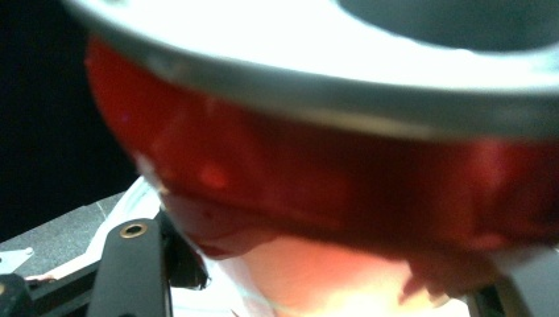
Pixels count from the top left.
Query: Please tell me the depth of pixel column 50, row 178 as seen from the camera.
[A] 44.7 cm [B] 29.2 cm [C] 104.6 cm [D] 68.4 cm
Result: [C]
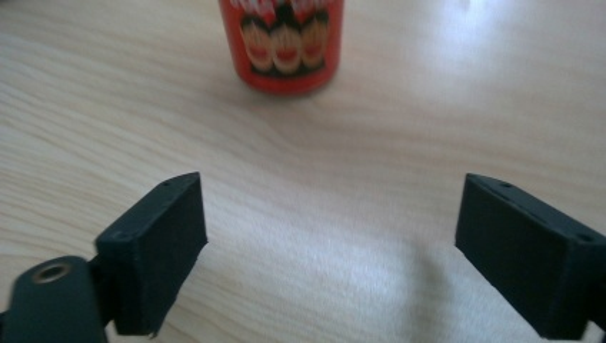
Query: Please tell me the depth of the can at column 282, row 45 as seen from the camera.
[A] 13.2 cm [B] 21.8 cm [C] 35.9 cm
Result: [A]
